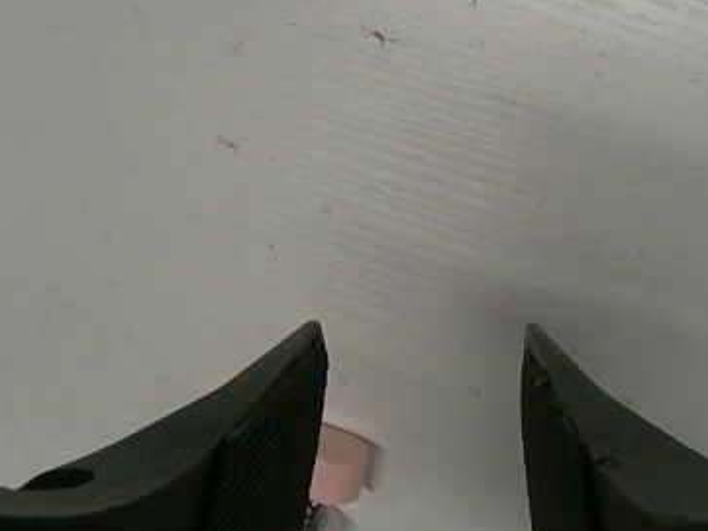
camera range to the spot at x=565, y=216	23 cm
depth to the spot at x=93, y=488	8 cm
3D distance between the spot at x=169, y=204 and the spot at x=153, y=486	20 cm
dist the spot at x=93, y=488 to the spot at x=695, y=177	19 cm
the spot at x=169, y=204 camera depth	27 cm
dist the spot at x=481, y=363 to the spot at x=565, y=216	6 cm
